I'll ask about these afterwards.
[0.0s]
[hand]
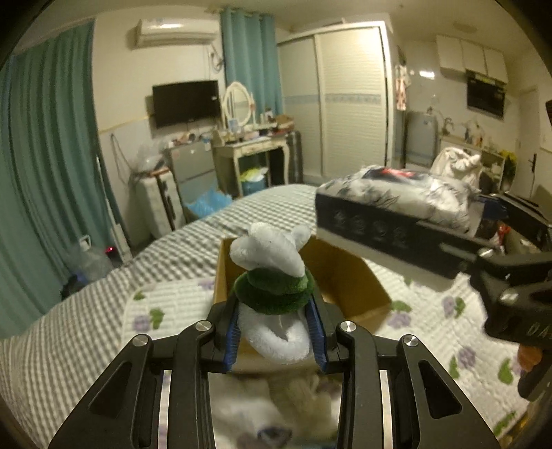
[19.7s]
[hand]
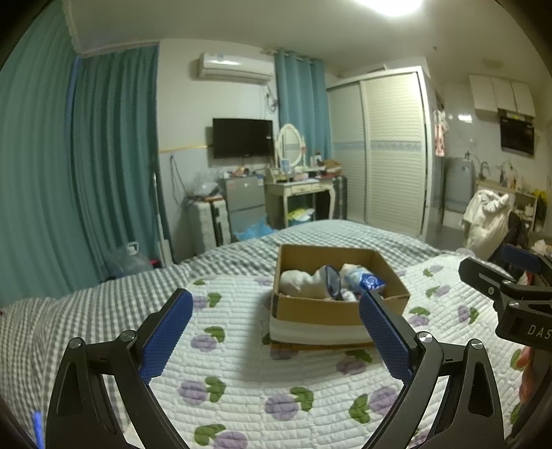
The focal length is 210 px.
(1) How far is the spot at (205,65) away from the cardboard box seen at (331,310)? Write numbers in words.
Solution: Two hundred twenty-eight centimetres
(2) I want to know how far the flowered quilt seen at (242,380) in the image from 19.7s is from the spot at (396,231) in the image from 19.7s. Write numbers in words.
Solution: Two hundred fifty-one centimetres
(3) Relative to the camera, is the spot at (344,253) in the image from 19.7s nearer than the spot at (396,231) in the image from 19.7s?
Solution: Yep
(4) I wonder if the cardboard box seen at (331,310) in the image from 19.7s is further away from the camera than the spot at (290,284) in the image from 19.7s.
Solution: Nope
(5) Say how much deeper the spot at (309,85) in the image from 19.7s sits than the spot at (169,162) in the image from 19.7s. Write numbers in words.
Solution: Fifty-five centimetres
